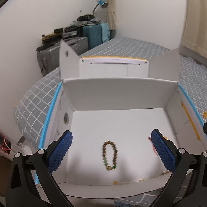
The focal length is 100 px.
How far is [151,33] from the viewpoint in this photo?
0.848m

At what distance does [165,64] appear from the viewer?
0.292 meters

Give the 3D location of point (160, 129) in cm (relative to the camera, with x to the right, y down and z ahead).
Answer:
(17.4, 8.0, 25.9)

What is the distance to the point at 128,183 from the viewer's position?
166 mm

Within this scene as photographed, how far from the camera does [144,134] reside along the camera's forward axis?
0.253 m

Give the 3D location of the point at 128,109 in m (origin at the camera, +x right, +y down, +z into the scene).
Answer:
(0.082, 0.021, 0.313)

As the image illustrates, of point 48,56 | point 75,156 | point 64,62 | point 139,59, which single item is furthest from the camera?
point 48,56

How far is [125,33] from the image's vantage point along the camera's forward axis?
101.4 centimetres

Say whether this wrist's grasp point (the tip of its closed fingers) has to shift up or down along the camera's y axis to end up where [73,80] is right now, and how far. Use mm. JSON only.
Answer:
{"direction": "up", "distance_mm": 93}

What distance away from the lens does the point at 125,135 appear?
0.255m

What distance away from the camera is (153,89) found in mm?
251

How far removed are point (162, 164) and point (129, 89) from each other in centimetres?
22.7

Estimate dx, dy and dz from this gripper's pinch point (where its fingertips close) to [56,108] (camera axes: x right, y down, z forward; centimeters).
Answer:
(-10.9, -2.6, 5.7)

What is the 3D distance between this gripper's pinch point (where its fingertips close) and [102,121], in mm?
158

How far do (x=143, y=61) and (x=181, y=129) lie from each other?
365mm

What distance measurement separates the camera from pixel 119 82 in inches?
9.28

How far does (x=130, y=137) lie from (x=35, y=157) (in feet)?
0.780

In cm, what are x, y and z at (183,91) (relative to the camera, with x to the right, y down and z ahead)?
(22.6, -3.4, 20.6)

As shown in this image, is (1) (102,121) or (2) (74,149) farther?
(1) (102,121)

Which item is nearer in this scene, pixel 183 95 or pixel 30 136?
pixel 183 95

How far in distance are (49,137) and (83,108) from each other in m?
0.167

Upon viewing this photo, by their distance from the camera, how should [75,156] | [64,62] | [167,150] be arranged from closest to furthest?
[167,150]
[75,156]
[64,62]

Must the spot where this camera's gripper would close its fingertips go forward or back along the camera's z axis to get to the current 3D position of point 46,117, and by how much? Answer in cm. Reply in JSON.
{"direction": "forward", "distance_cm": 2.6}

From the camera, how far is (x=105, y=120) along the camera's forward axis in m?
0.288

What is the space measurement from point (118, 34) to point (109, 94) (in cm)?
122.8

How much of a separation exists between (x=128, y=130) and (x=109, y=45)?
2.951 feet

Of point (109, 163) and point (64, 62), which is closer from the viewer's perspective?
point (109, 163)
